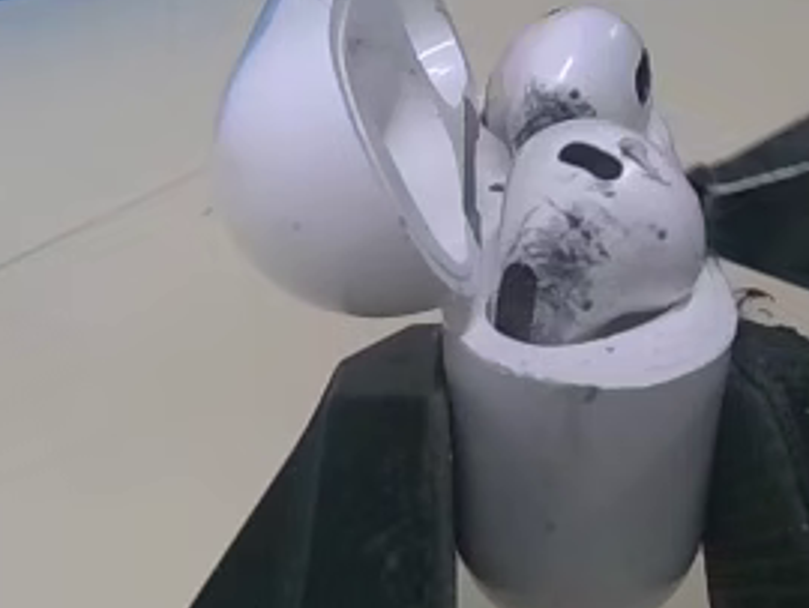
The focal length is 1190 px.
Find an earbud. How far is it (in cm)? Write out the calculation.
Position in the image: (600, 241)
Opposite edges: (501, 232), (702, 232)
Size in pixels = 702 - 501 = 201 px
True size ≈ 1.3 cm
Distance from the camera = focal length * true size / size in pixels = 1190 * 1.3 / 201 = 7.7 cm
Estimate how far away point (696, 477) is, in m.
0.08
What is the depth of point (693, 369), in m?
0.08
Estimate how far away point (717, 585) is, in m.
0.08
